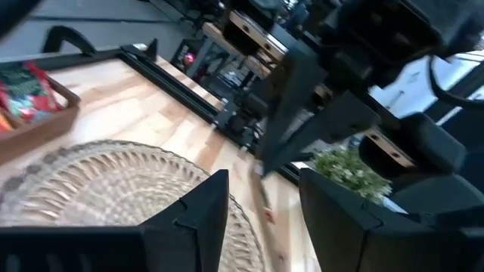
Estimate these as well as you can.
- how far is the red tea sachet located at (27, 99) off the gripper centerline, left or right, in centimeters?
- I'd say 29.1 cm to the left.
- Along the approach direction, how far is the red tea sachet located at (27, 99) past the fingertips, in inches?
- Approximately 8.5 in.
